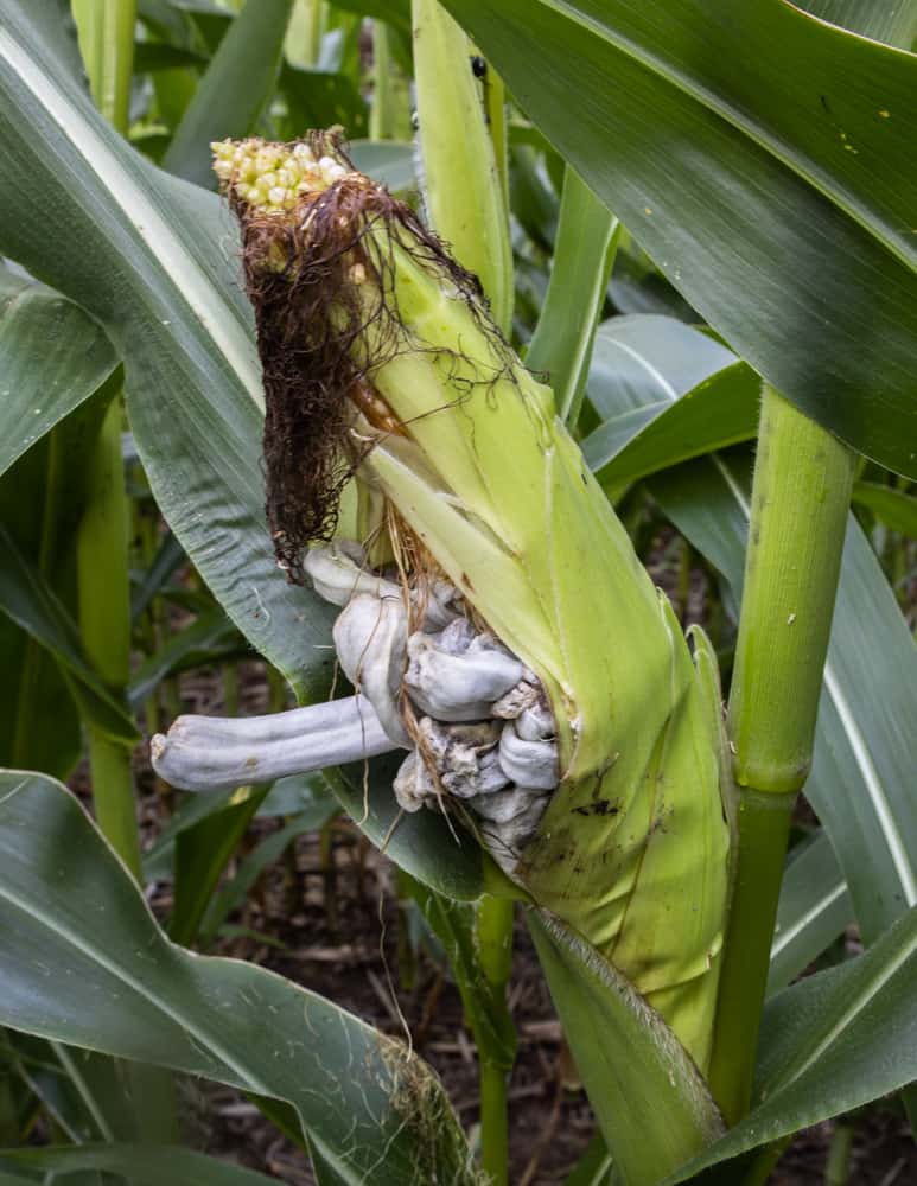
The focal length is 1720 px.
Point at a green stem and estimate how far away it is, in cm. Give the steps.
Location: (776, 702)
Opposite edges: (728, 1117), (806, 418)
Size in pixels = sqrt((806 - 728)^2 + (1117 - 418)^2) = 703 px
Real size ≈ 18.0 cm
Distance = focal length * real size / size in pixels = 1720 * 18.0 / 703 = 44.0 cm
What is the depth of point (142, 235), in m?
0.546
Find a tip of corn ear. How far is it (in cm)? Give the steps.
Location: (279, 170)
Opposite edges: (216, 174), (360, 173)
Size in pixels = sqrt((360 - 216)^2 + (174 - 173)^2) = 144 px
Real size ≈ 3.2 cm
Distance = focal length * real size / size in pixels = 1720 * 3.2 / 144 = 38.2 cm
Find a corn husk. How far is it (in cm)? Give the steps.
Location: (500, 549)
Opposite edges: (258, 144), (706, 1062)
Size in pixels = sqrt((706 - 258)^2 + (1062 - 144)^2) = 1021 px
Real size ≈ 24.2 cm
Distance = focal length * real size / size in pixels = 1720 * 24.2 / 1021 = 40.8 cm
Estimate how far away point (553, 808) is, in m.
0.415
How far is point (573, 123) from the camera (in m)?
0.404
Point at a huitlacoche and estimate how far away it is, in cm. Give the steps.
Location: (444, 700)
Opposite edges: (332, 543), (536, 828)
Size in pixels = sqrt((536 - 332)^2 + (828 - 543)^2) = 350 px
Real size ≈ 8.3 cm
Distance = focal length * real size / size in pixels = 1720 * 8.3 / 350 = 40.8 cm
